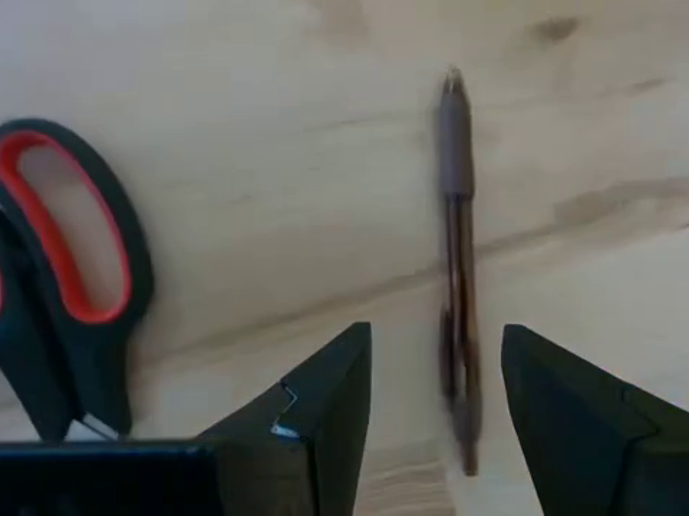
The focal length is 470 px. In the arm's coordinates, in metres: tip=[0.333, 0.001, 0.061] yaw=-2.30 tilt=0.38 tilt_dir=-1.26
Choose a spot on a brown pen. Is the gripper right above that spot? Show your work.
Brown pen: at (460, 367)
Where the gripper would land: (394, 313)
Gap right in the picture ~ 0.024 m
Gap up in the picture ~ -0.020 m
Picture right, in the arm's axes = (cos(yaw), sin(yaw)) = (cos(-2.30), sin(-2.30)) = (-0.666, -0.746)
Picture up, in the arm's axes = (-sin(yaw), cos(yaw)) = (0.746, -0.666)
Move = gap right * picture right + gap up * picture up = 0.024 * (-0.666, -0.746) + (-0.020) * (0.746, -0.666) = (-0.031, -0.005) m
Goal = tip + move = (0.333, 0.001) + (-0.031, -0.005) = (0.302, -0.004) m
Distance to move = sqrt((-0.031)**2 + (-0.005)**2) = 0.031 m
Lined up (within 0.02 m)? 0.031 >= 0.02, so no
